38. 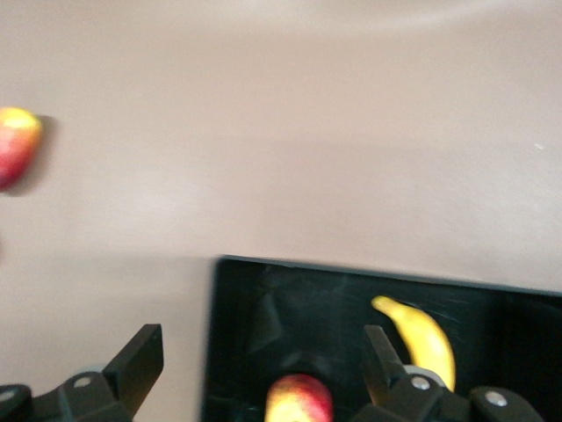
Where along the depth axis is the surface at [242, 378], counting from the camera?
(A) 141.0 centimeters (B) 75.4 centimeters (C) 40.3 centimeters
C

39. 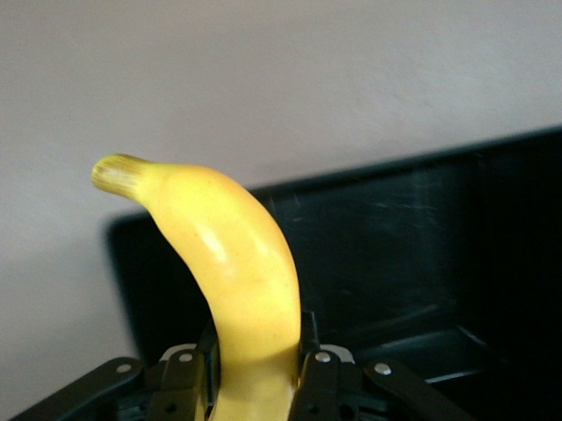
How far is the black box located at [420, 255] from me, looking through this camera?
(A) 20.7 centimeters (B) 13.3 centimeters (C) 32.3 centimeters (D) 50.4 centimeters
C

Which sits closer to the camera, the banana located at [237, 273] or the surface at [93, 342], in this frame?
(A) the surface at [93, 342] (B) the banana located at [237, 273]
B

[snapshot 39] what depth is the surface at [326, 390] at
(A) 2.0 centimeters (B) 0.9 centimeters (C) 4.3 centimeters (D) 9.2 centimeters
D

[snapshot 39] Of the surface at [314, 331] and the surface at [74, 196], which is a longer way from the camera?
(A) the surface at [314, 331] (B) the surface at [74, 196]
B

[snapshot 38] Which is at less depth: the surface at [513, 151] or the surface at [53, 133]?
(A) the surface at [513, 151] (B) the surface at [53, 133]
A

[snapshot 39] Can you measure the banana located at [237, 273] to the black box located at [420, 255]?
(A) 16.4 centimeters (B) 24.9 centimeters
B

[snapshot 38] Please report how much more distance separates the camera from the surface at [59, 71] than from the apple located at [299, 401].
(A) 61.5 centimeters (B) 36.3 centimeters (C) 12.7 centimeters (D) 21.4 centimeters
C

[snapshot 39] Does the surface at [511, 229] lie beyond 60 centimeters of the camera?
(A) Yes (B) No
B

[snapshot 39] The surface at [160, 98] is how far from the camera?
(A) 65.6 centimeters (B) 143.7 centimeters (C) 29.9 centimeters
C

